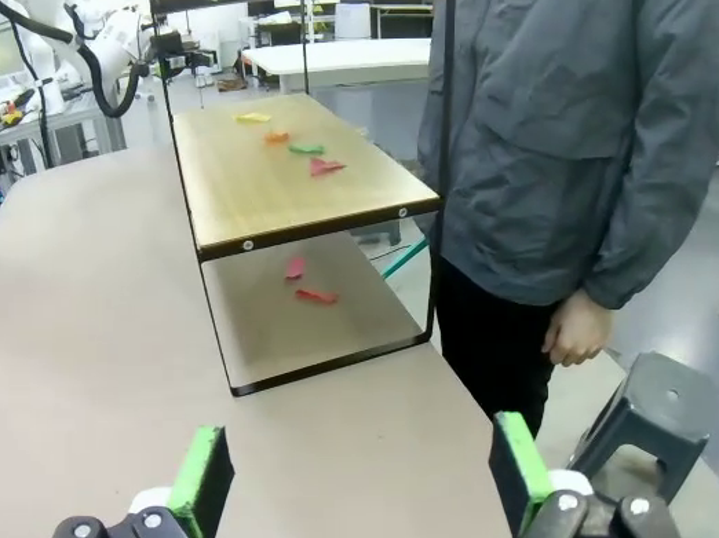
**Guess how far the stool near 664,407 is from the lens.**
0.921 metres or so.

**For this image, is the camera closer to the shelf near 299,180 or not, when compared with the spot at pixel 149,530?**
nope

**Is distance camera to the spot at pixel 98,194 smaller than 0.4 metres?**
nope

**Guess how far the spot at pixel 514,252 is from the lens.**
0.615 metres.

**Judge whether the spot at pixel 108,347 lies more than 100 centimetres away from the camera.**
nope

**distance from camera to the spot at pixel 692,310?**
Its depth is about 1.779 metres.

